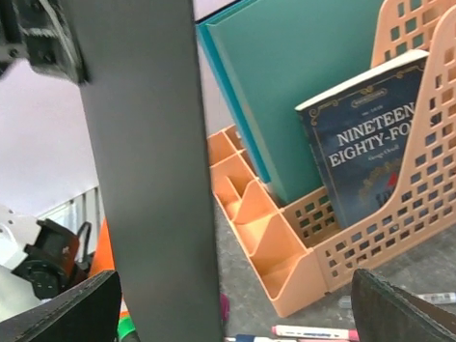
Question: If a waterline drawn on the image rose steadily from its bottom edge, which of the book @ 357,117 or the teal folder @ 285,43 would it reach first?
Answer: the book

Question: With x increasing rightward in the image, would sorting the list [the book @ 357,117, the teal folder @ 285,43] by ascending x leave it unchanged?
Answer: no

Question: Which would a vertical shutter slit moving right-to-left across the frame expose last, the teal folder @ 285,43 or the book @ 357,117?
Answer: the teal folder

